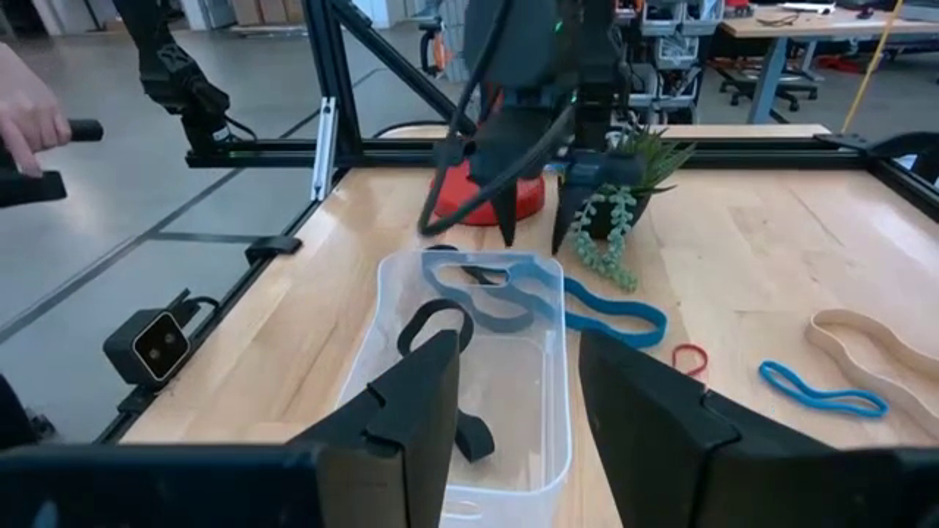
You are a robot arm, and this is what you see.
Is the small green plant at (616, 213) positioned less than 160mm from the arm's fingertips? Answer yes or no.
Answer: No.
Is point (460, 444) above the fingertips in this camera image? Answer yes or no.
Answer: No.
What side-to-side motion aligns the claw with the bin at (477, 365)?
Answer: Left: 6mm.
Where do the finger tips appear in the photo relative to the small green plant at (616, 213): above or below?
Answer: Below.
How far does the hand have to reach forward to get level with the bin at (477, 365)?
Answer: About 232mm.
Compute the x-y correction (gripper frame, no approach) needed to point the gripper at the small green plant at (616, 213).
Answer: Right: 131mm, down: 58mm.
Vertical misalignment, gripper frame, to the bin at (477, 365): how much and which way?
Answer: Down: 150mm.
